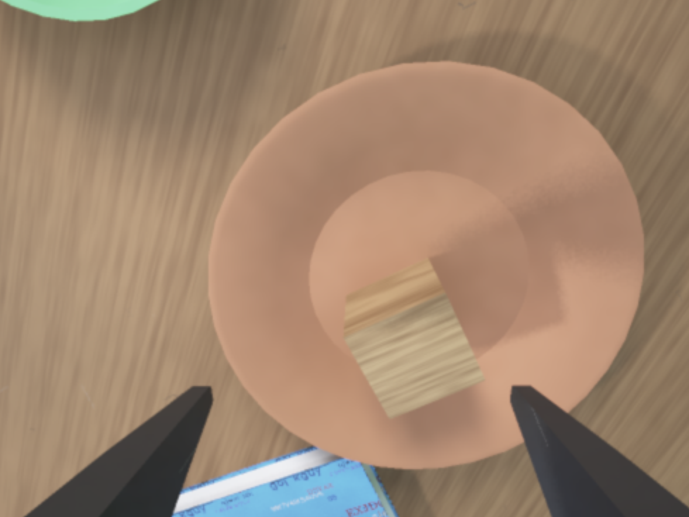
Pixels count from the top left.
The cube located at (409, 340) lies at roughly 14.4cm from the camera.
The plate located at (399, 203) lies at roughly 16.7cm from the camera.
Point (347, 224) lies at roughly 17.0cm from the camera.
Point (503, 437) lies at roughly 18.0cm from the camera.
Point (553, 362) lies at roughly 17.5cm from the camera.
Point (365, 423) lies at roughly 18.6cm from the camera.
